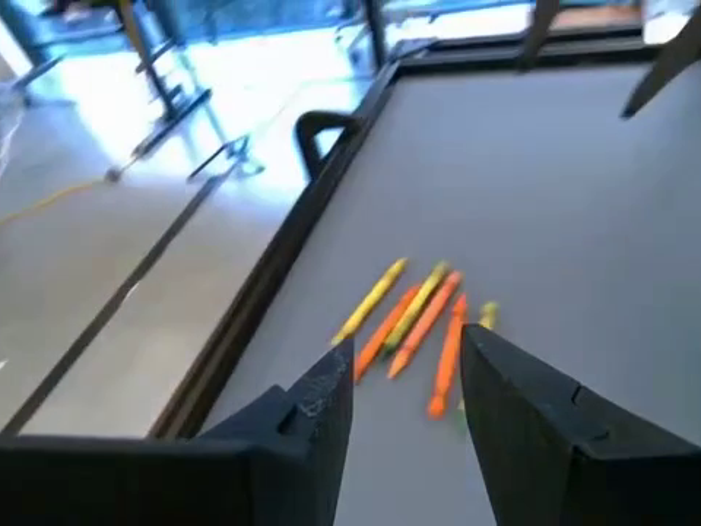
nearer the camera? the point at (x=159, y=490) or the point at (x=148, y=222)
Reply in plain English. The point at (x=159, y=490).
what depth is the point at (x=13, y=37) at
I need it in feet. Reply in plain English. Estimated at 11.4 ft.
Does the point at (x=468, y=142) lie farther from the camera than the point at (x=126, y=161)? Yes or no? no
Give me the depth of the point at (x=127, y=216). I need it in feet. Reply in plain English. Around 7.1 ft.
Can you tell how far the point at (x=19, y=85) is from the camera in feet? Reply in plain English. Depth: 11.9 ft.
